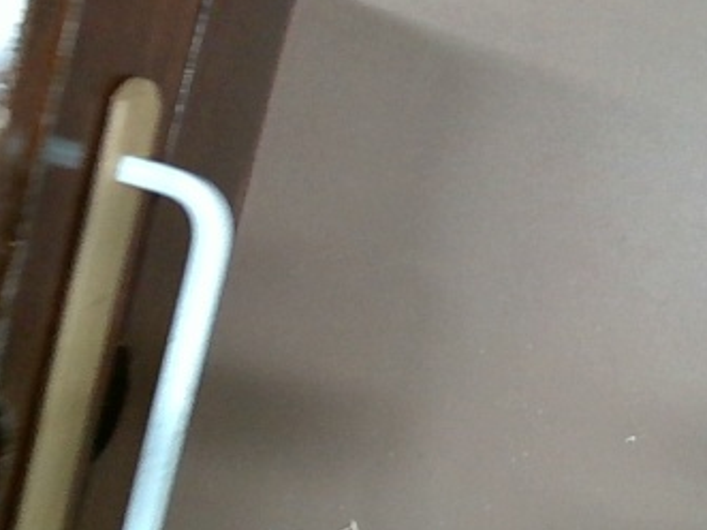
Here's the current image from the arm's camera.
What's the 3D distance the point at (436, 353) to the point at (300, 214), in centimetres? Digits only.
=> 8.9
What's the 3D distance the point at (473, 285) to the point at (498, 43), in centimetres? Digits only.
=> 10.9
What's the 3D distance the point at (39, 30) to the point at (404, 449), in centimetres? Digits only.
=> 25.9
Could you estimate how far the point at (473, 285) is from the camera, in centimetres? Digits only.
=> 37.3
